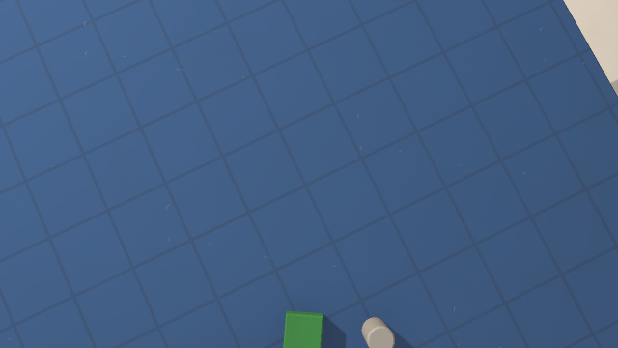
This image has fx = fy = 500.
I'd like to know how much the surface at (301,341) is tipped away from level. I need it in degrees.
0

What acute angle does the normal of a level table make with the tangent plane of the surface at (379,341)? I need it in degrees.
90

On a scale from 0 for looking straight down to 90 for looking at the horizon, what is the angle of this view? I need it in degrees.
7

